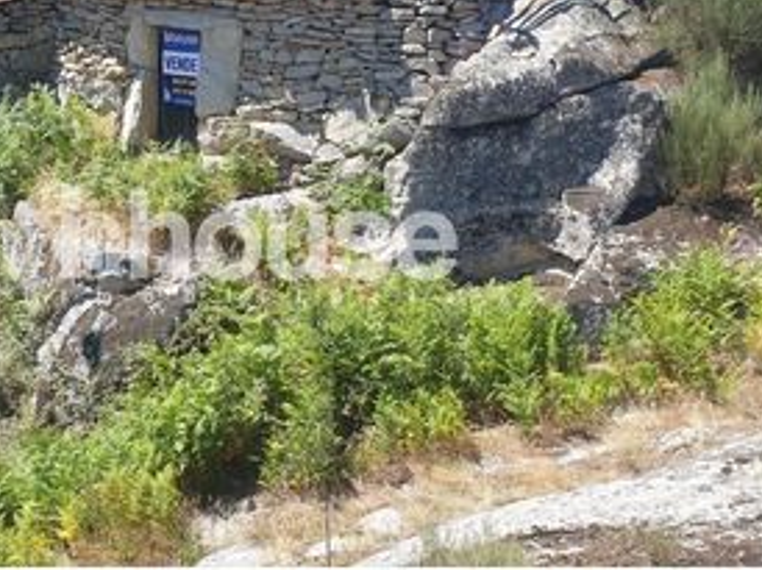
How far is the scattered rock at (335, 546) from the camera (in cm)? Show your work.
Endpoints: (305, 550), (354, 549)
Actual size: about 26.2 cm
Apparent size = sqrt((354 - 305)^2 + (550 - 549)^2) = 49 px
Focal length: about 1300 px
Distance = focal length * actual size / apparent size = 1300 * 26.2 / 49 = 695.1 cm
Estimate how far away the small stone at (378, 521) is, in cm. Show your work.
Endpoints: (359, 524), (403, 519)
Actual size: about 25.2 cm
Apparent size = sqrt((403 - 359)^2 + (524 - 519)^2) = 44 px
Distance = focal length * actual size / apparent size = 1300 * 25.2 / 44 = 744.5 cm
